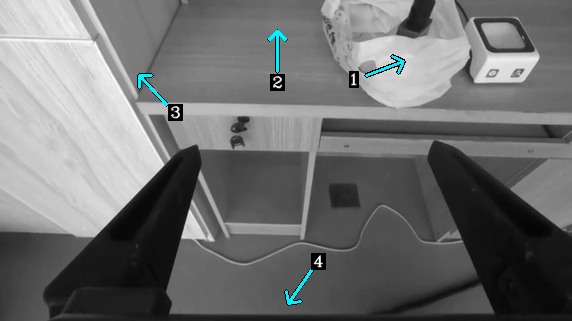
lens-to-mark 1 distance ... 42.3 cm
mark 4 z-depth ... 96.0 cm
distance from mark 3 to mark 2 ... 29.4 cm
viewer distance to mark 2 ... 61.7 cm
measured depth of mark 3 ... 51.0 cm
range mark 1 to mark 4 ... 82.2 cm
